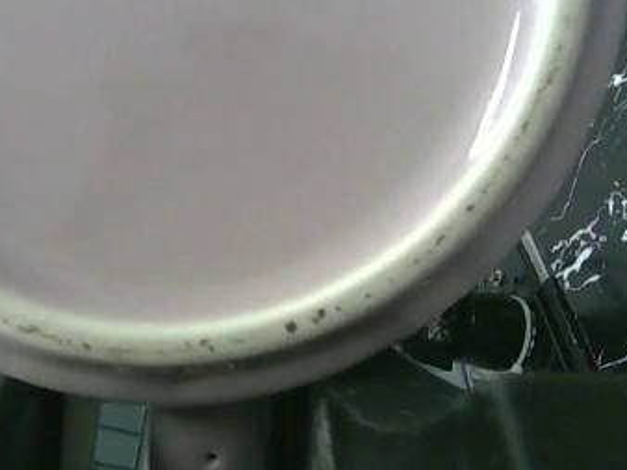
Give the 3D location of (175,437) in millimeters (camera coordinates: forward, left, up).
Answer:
(84, 16, -23)

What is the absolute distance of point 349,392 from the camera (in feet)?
0.257

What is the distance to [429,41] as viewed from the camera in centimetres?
8.3

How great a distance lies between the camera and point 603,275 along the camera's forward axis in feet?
1.806

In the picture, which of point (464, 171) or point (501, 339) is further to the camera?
point (501, 339)

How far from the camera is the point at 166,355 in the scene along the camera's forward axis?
0.072m

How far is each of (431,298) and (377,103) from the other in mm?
23

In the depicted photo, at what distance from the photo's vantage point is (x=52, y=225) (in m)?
0.073

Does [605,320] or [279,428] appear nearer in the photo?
[279,428]

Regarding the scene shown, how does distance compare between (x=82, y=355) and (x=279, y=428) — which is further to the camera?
(x=279, y=428)

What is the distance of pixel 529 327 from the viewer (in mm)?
601

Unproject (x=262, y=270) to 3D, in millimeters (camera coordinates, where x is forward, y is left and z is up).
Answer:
(81, 6, -4)

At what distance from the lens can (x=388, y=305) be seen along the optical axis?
0.265ft

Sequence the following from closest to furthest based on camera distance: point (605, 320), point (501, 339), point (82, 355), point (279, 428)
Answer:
point (82, 355), point (279, 428), point (605, 320), point (501, 339)

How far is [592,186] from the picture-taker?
0.590m

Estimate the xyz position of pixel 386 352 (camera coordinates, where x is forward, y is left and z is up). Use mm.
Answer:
(93, -9, -14)

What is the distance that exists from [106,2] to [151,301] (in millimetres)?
32

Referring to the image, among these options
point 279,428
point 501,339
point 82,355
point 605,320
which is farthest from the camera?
point 501,339

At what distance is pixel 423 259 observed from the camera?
0.269 ft

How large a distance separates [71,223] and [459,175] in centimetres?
4.3

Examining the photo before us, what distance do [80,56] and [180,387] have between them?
0.036 metres
